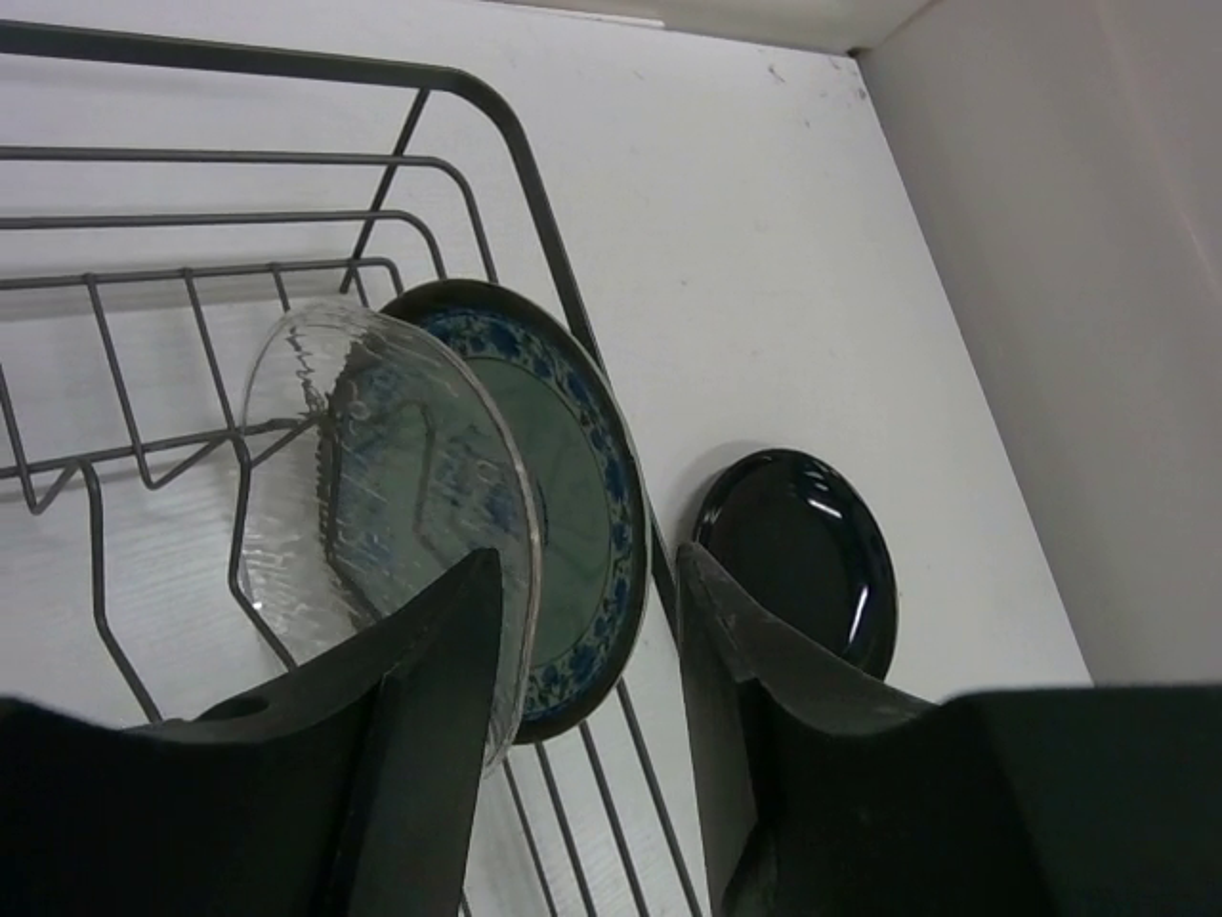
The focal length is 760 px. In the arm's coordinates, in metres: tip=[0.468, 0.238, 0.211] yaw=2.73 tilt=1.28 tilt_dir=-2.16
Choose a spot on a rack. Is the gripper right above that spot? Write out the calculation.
Rack: at (44, 478)
Where the gripper would land: (370, 651)
Error right in the picture ≈ -0.116 m
Error up in the picture ≈ 0.050 m
Picture right, in the arm's axes = (cos(yaw), sin(yaw)) = (cos(2.73), sin(2.73)) = (-0.916, 0.400)
Picture up, in the arm's axes = (-sin(yaw), cos(yaw)) = (-0.400, -0.916)
Move = error right × picture right + error up × picture up = -0.116 × (-0.916, 0.400) + 0.050 × (-0.400, -0.916) = (0.086, -0.092) m
Goal = tip + move = (0.468, 0.238) + (0.086, -0.092) = (0.554, 0.146) m
Length of the move = √(0.086² + (-0.092)²) = 0.126 m
Lined up (within 0.02 m)? 0.126 ≥ 0.02, so no
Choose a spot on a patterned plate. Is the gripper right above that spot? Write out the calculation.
Patterned plate: at (548, 390)
Where the gripper would land: (370, 651)
Error right in the picture ≈ 0.019 m
Error up in the picture ≈ 0.067 m
Picture right, in the arm's axes = (cos(yaw), sin(yaw)) = (cos(2.73), sin(2.73)) = (-0.916, 0.400)
Picture up, in the arm's axes = (-sin(yaw), cos(yaw)) = (-0.400, -0.916)
Move = error right × picture right + error up × picture up = 0.019 × (-0.916, 0.400) + 0.067 × (-0.400, -0.916) = (-0.044, -0.054) m
Goal = tip + move = (0.468, 0.238) + (-0.044, -0.054) = (0.424, 0.184) m
Length of the move = √((-0.044)² + (-0.054)²) = 0.070 m
Lined up (within 0.02 m)? 0.070 ≥ 0.02, so no
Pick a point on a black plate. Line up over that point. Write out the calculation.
Black plate: at (783, 520)
Where the gripper would land: (370, 651)
Error right in the picture ≈ 0.212 m
Error up in the picture ≈ 0.080 m
Picture right, in the arm's axes = (cos(yaw), sin(yaw)) = (cos(2.73), sin(2.73)) = (-0.916, 0.400)
Picture up, in the arm's axes = (-sin(yaw), cos(yaw)) = (-0.400, -0.916)
Move = error right × picture right + error up × picture up = 0.212 × (-0.916, 0.400) + 0.080 × (-0.400, -0.916) = (-0.226, 0.012) m
Goal = tip + move = (0.468, 0.238) + (-0.226, 0.012) = (0.242, 0.250) m
Length of the move = √((-0.226)² + 0.012²) = 0.226 m
Lined up before moving (within 0.02 m)? 0.226 ≥ 0.02, so no
